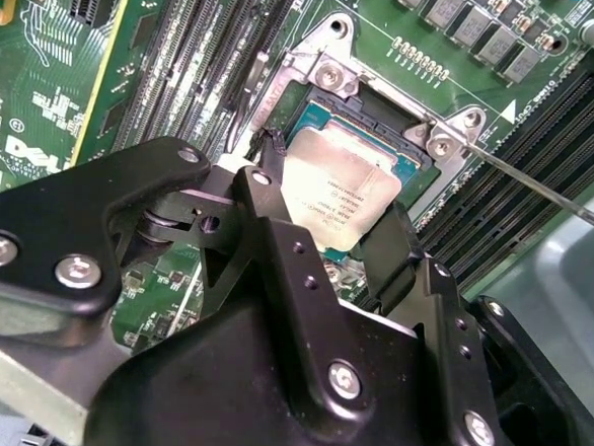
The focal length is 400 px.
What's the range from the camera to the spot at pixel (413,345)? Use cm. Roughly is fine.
~9 centimetres

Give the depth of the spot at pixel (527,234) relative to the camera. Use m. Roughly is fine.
~0.16 metres

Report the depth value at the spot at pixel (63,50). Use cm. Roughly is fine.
~13 centimetres

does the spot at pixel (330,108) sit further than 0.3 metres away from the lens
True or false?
false

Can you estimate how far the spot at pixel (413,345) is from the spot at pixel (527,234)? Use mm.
~103 millimetres

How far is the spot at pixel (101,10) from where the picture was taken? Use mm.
~116 millimetres

